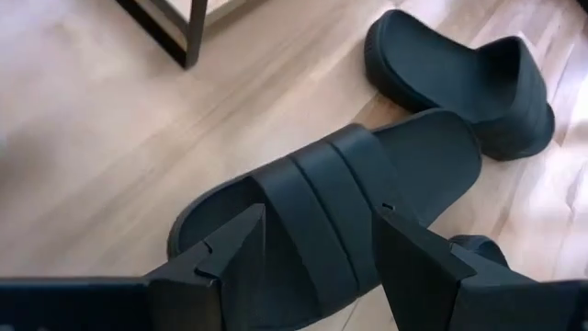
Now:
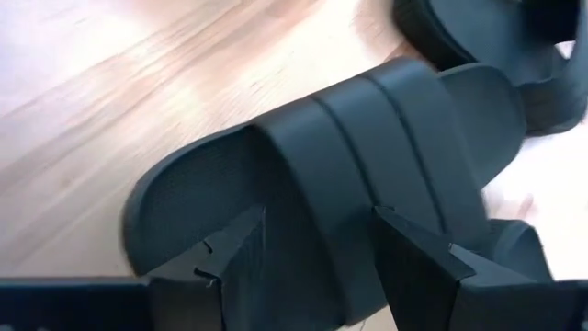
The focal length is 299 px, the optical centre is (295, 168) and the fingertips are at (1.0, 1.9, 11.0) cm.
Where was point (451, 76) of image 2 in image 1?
[409, 123]
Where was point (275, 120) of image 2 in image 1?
[263, 173]
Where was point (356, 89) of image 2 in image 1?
[320, 150]
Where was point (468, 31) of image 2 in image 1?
[429, 82]
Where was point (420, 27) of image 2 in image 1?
[386, 83]
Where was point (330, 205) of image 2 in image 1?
[305, 231]
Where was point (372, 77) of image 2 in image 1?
[330, 141]
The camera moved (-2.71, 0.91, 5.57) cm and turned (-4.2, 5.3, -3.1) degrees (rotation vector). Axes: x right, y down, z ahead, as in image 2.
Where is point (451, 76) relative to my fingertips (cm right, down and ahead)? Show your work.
Match in image 1: (409, 123)
Lens distortion: small
Corrected for the turn = (409, 123) rotated by (4.2, -5.3, 3.1) degrees = (382, 107)
Shift in x = 382 - 451 = -69 px
Pixels from centre = 382 - 295 = 87 px
Depth = (focal length * move right - pixels from centre * move ahead) / shift = (299 * (-2.71) - 87 * 5.57) / (-69) = (-810.29 - 484.59) / (-69) = -1294.88 / (-69) = 18.8 cm
Right of the camera = (x - centre x) * depth / focal length = (451 - 295) * 18.8 / 299 = 9.8 cm
Down from the camera = (y - centre y) * depth / focal length = (76 - 168) * 18.8 / 299 = -5.8 cm
Offset = (right, down, depth) - fingertips = (9.8, -5.8, 18.8) - (1.0, 1.9, 11.0) = (8.8, -7.7, 7.8) cm
Between the fingers? no
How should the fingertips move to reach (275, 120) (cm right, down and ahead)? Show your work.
Match in image 1: (263, 173)
Lens distortion: small
Corrected for the turn = (263, 173) rotated by (4.2, -5.3, 3.1) degrees = (235, 148)
Shift in x = 235 - 275 = -40 px
Pixels from centre = 235 - 295 = -60 px
Depth = (focal length * move right - pixels from centre * move ahead) / shift = (299 * (-2.71) - (-60) * 5.57) / (-40) = (-810.29 - (-334.2)) / (-40) = -476.09 / (-40) = 11.9 cm
Right of the camera = (x - centre x) * depth / focal length = (275 - 295) * 11.9 / 299 = -0.8 cm
Down from the camera = (y - centre y) * depth / focal length = (120 - 168) * 11.9 / 299 = -1.9 cm
Offset = (right, down, depth) - fingertips = (-0.8, -1.9, 11.9) - (1.0, 1.9, 11.0) = (-1.8, -3.8, 0.9) cm
Between the fingers? no
